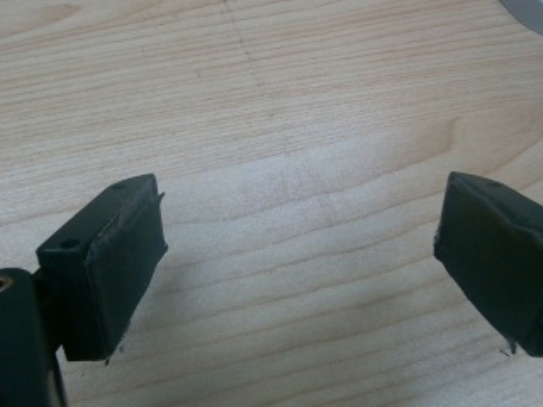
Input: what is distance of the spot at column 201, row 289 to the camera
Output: 10.7cm.
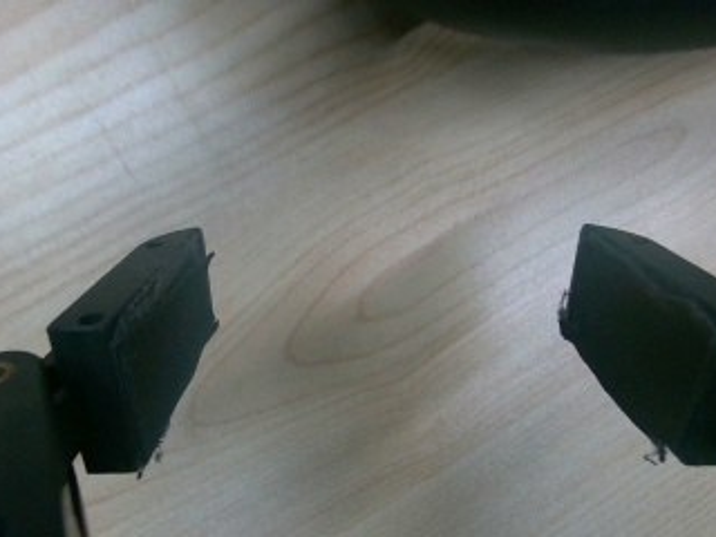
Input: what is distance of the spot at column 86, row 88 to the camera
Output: 12.6cm.
